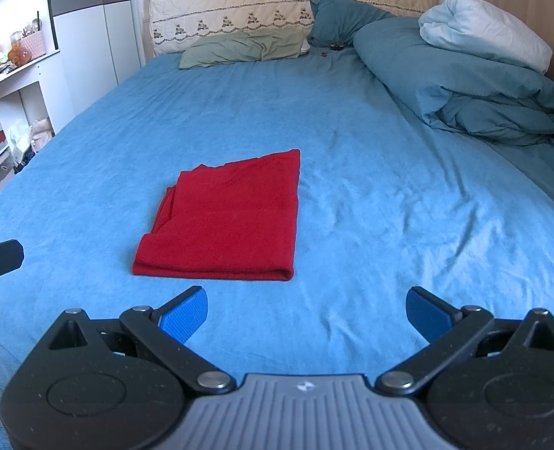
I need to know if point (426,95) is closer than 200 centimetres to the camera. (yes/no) yes
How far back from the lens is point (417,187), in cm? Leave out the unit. 53
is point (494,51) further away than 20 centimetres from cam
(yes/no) yes
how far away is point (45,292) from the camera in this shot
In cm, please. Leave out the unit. 38
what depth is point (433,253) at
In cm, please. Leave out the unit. 40
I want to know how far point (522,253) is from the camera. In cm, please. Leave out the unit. 38
